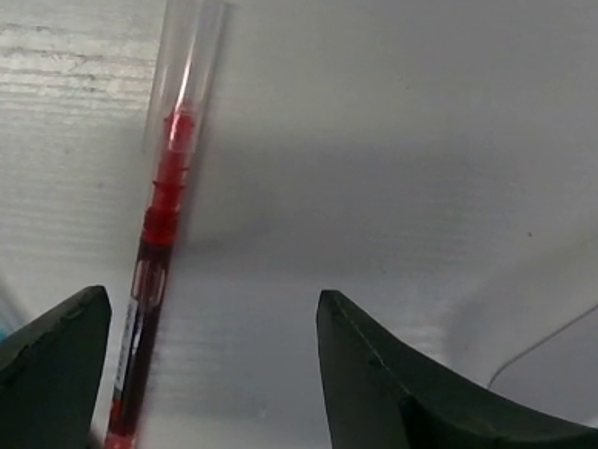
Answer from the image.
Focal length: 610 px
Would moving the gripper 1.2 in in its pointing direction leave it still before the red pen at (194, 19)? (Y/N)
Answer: Y.
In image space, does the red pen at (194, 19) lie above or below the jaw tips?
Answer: Above.
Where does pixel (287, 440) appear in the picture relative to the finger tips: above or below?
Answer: Below.
